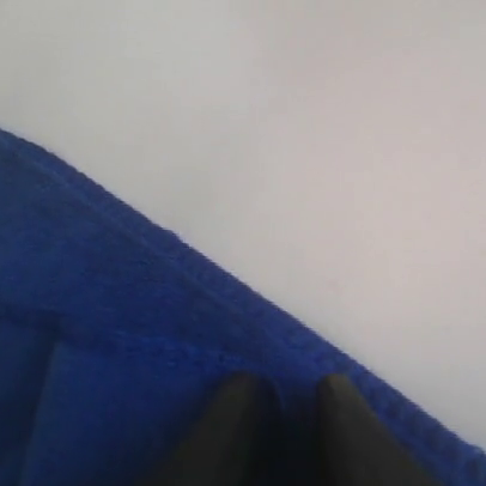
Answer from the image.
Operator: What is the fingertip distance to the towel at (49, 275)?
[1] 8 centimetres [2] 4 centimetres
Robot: 1
